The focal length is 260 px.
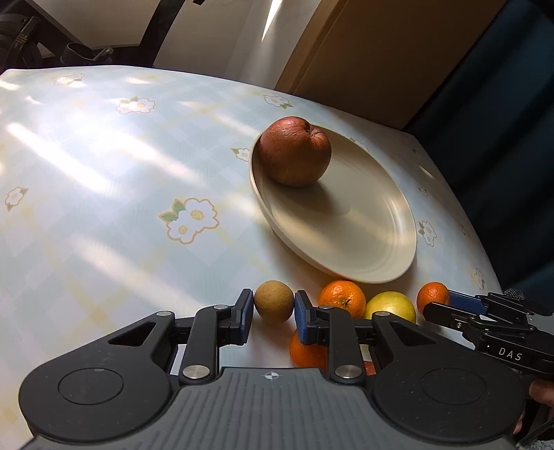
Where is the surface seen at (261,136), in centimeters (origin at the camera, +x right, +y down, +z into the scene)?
(-1.2, -8.1, 21.4)

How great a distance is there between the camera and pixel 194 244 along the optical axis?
0.168 m

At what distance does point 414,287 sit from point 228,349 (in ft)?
0.651

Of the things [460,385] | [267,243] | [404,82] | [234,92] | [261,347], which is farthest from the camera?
[404,82]

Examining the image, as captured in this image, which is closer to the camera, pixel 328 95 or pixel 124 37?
pixel 328 95

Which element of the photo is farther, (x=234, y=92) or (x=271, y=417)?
(x=234, y=92)

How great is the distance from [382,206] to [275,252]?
15.2 centimetres

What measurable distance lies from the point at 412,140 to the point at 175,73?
50.0cm

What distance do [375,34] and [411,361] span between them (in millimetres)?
465

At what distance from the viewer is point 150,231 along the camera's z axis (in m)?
0.157

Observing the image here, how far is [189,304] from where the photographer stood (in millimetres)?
145

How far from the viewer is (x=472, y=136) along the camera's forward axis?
16.54 inches

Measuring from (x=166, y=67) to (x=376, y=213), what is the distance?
93.6cm

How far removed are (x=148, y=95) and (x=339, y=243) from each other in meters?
0.257

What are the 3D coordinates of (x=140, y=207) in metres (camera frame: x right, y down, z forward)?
(-0.095, -0.015, 0.162)

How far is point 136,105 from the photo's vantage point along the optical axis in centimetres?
21.6

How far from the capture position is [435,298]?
0.190 meters

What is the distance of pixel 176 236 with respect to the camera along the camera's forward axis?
0.166 meters

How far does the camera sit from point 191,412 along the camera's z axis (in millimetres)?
44

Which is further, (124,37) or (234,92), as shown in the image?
(124,37)

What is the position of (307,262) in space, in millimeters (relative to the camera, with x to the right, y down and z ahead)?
(26, 27, 200)

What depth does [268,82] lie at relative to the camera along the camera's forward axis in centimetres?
49.5

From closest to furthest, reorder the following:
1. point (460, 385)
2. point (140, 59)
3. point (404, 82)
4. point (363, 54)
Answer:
point (460, 385), point (363, 54), point (404, 82), point (140, 59)
